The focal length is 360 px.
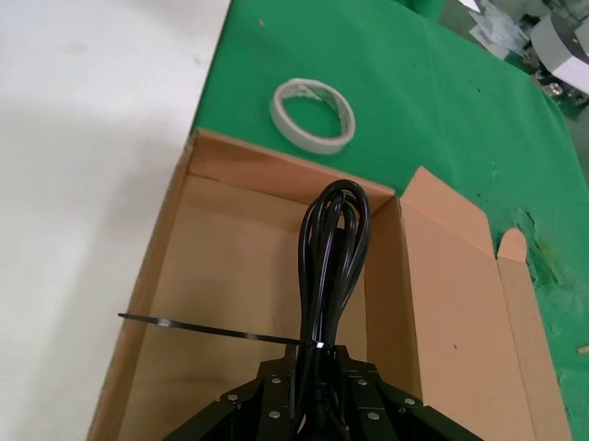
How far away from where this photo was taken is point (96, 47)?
319 millimetres

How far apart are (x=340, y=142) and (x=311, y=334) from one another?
0.260m

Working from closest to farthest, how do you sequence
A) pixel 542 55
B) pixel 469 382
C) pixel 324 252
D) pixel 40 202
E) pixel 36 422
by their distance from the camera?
pixel 324 252, pixel 36 422, pixel 40 202, pixel 469 382, pixel 542 55

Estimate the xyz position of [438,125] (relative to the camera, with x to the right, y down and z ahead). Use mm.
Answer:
(191, -131, 482)

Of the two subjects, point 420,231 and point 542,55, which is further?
point 542,55

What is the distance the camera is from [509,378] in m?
0.330

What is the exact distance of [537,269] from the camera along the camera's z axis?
1.408 feet

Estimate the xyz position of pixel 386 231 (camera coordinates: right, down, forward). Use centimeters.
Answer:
(8.0, 0.8, 31.8)

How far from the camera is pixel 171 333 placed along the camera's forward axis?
0.242 metres

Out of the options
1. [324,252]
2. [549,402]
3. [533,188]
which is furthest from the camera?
[533,188]

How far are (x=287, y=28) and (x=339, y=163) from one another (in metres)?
0.200

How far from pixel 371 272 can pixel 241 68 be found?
251 mm

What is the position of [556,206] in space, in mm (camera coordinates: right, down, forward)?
(371, -24, 509)

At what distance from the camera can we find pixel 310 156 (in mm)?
365

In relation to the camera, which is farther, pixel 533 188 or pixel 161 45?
pixel 533 188

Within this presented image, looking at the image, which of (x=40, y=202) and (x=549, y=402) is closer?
(x=40, y=202)

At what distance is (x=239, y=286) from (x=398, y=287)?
126mm

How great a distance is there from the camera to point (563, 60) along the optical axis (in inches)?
88.35

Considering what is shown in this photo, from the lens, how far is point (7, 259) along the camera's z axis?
22.2cm

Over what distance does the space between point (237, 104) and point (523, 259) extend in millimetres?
368

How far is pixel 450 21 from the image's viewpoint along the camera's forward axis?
245.4 centimetres

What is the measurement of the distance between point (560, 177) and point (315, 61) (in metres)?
0.422

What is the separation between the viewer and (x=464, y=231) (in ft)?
1.210
